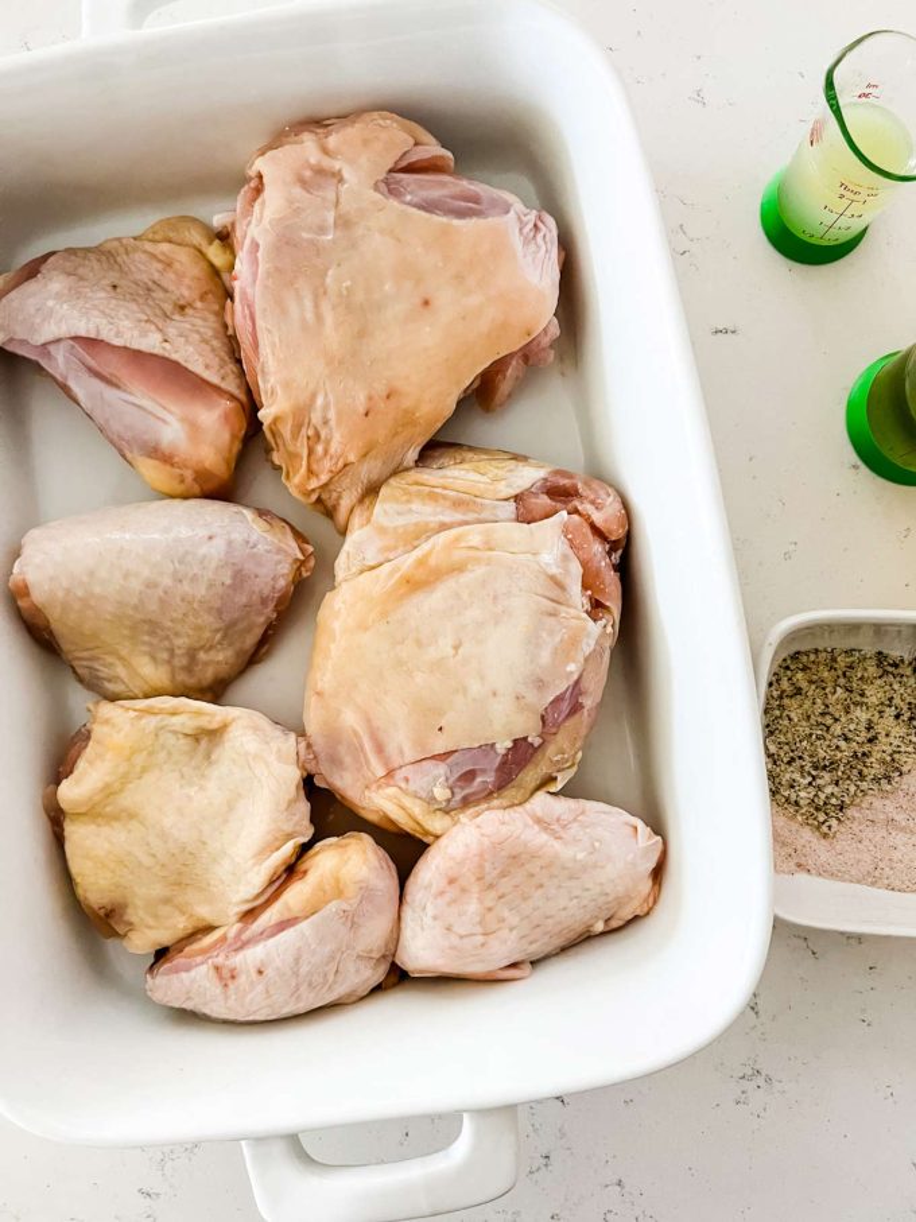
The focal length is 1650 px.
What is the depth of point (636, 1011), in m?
0.62
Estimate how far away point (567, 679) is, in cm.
64.2
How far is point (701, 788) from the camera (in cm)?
63.6
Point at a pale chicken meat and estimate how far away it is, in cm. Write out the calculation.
Location: (380, 298)
Edges: (340, 528), (412, 124)
Apparent size = √((412 − 340)² + (528 − 124)²) = 410 px
True size ≈ 16.5 cm
Distance from the camera = focal length × true size / apparent size = 1650 × 16.5 / 410 = 66.4 cm
